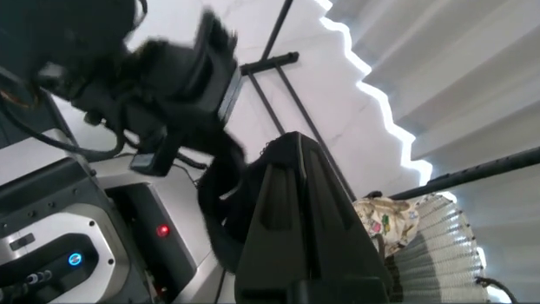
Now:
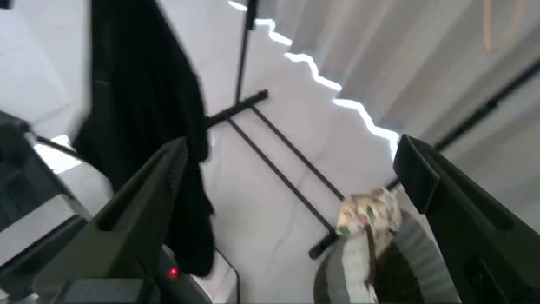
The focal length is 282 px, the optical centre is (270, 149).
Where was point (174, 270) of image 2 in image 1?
[164, 228]
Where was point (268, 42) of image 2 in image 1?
[307, 0]
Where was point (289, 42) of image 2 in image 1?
[329, 6]
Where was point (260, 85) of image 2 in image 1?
[291, 46]
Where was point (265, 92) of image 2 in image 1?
[295, 55]
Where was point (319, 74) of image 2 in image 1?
[352, 50]
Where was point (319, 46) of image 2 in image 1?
[360, 18]
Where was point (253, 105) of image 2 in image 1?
[280, 66]
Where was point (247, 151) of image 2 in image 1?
[261, 116]
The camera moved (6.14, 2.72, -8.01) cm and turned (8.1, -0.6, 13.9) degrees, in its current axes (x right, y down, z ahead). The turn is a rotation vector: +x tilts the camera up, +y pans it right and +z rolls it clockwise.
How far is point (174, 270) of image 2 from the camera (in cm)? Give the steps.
Match in image 1: (164, 228)
Lens distortion: small
Without the rotation = (164, 228) rotated by (-8.1, 0.6, -13.9) degrees = (189, 297)
Disparity in y = 297 - 270 = 27 px
Pixels from centre = 297 - 149 = 148 px
Depth = (focal length × move down - pixels from centre × move ahead) / disparity = (282 × 2.72 - 148 × (-8.01)) / 27 = (767.04 - (-1185.48)) / 27 = 1952.52 / 27 = 72.3 cm
